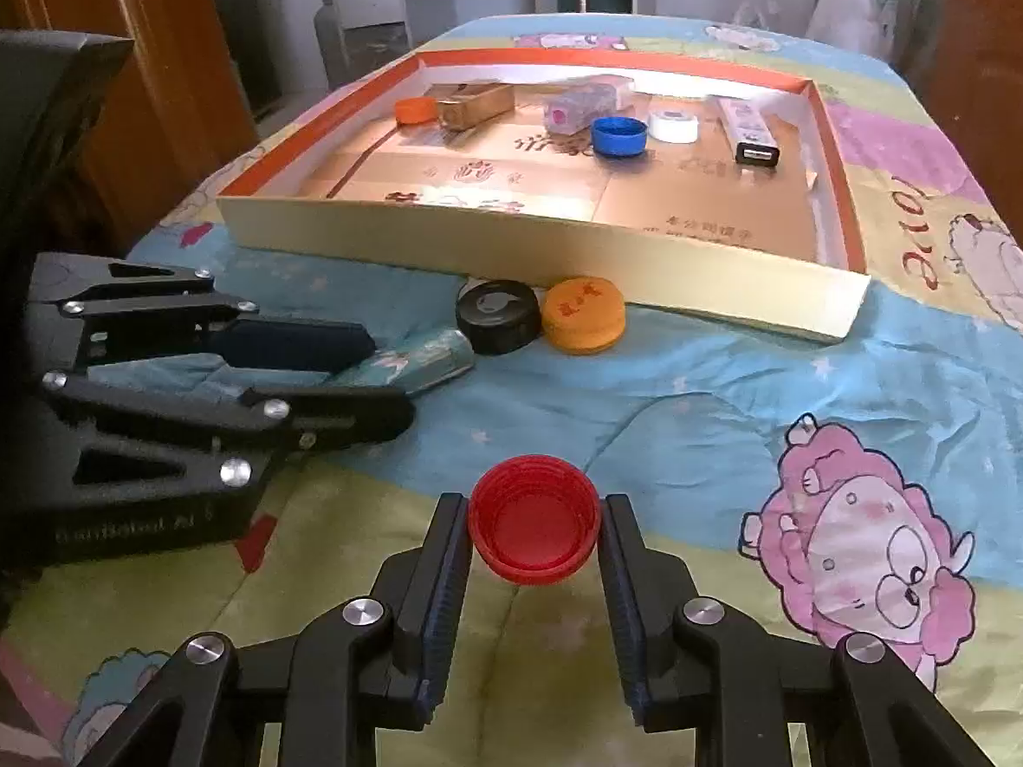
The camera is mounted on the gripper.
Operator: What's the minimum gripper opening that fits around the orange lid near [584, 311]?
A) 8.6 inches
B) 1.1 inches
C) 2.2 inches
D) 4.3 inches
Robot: B) 1.1 inches
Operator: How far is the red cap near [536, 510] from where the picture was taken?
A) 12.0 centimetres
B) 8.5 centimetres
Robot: A) 12.0 centimetres
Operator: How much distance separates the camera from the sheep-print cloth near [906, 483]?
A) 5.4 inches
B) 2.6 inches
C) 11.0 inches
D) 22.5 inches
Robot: A) 5.4 inches
